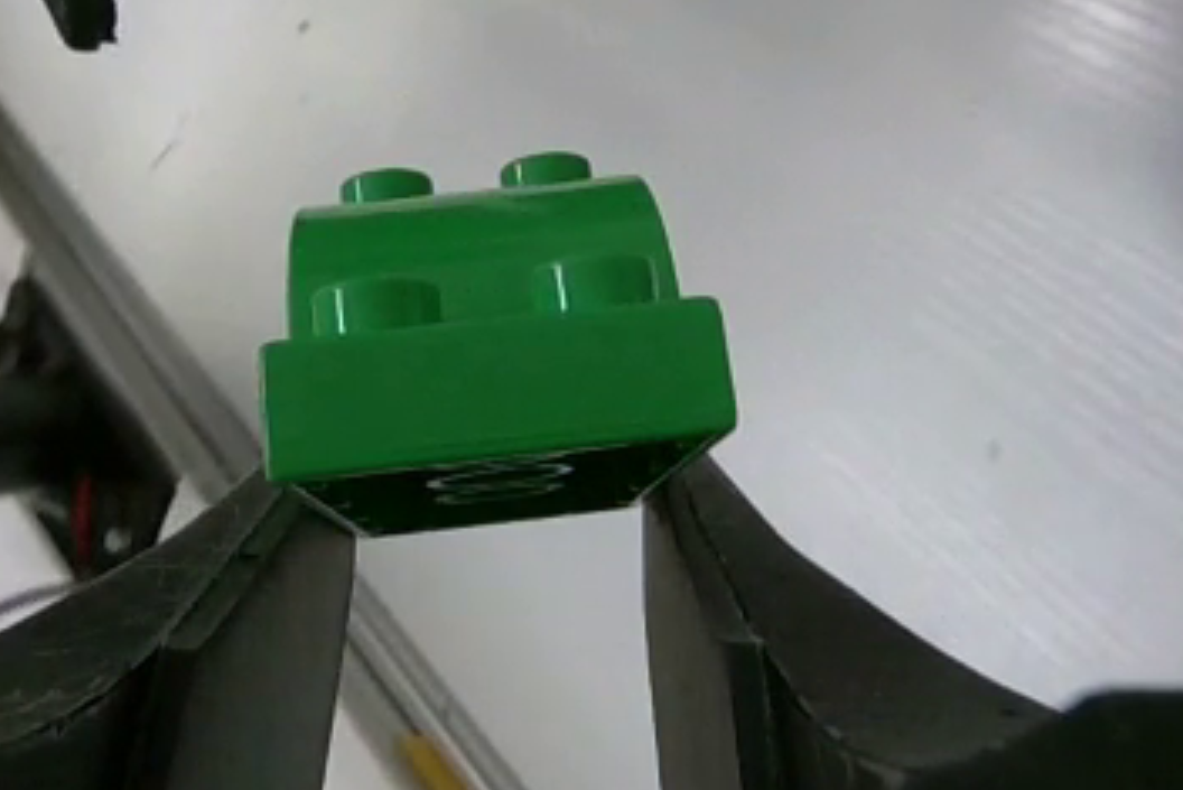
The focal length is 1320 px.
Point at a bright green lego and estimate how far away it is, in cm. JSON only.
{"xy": [495, 358], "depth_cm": 8.9}
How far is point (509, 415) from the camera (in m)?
0.088
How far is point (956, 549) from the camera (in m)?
0.331
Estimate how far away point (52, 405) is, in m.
0.643
